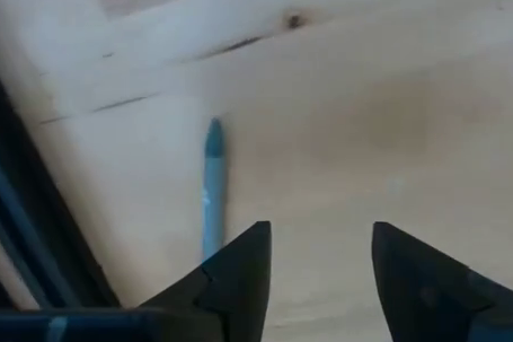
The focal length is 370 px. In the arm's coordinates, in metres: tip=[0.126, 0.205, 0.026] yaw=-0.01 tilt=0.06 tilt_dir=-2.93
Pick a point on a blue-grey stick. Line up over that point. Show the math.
Blue-grey stick: pixel (211, 185)
Spot straight below the gripper: (326, 185)
Error right in the image ≈ -0.048 m
Error up in the image ≈ -0.001 m
Image right, in the arm's axes = (cos(yaw), sin(yaw)) = (cos(-0.01), sin(-0.01)) = (1.000, -0.010)
Image up, in the arm's axes = (-sin(yaw), cos(yaw)) = (0.010, 1.000)
Move = error right × image right + error up × image up = -0.048 × (1.000, -0.010) + (-0.001) × (0.010, 1.000) = (-0.048, -0.001) m
New position = tip + move = (0.126, 0.205) + (-0.048, -0.001) = (0.078, 0.204) m
Length of the move = √((-0.048)² + (-0.001)²) = 0.048 m
Already lined up (within 0.02 m)? 0.048 ≥ 0.02, so no
